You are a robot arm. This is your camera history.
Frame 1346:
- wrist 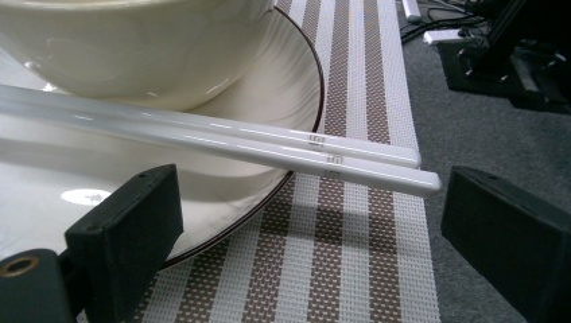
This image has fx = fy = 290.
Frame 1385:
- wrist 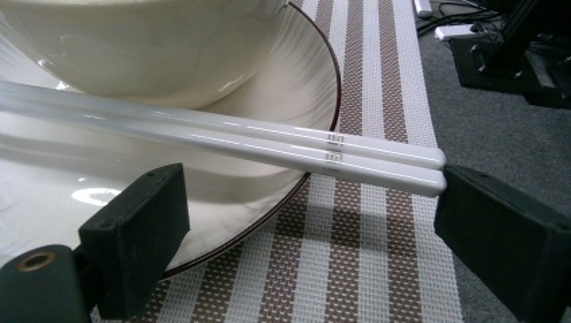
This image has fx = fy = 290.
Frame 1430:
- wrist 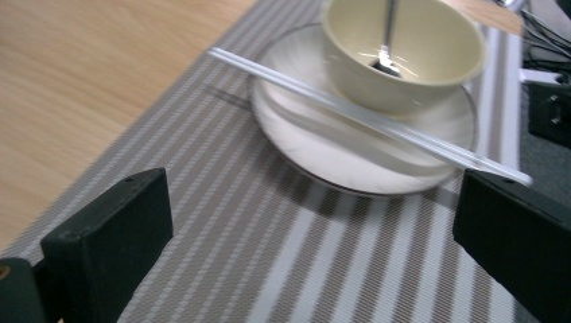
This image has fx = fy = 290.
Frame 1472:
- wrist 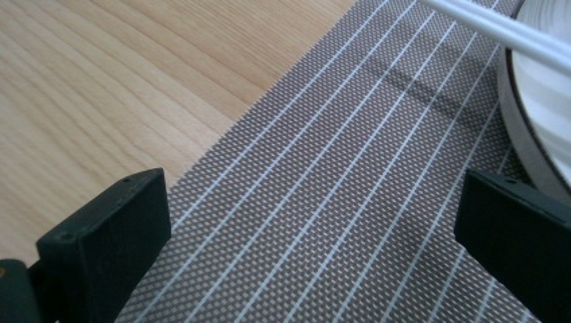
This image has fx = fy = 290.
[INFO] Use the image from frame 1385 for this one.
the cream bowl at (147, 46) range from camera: 0.084 meters
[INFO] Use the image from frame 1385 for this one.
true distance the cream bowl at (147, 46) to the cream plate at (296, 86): 0.077 meters
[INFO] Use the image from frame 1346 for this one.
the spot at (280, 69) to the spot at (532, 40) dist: 1.580 meters
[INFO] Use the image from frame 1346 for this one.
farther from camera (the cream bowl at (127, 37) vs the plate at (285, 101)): the plate
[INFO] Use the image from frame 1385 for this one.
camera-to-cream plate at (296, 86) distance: 0.146 meters
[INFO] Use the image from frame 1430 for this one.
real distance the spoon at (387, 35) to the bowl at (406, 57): 0.024 meters
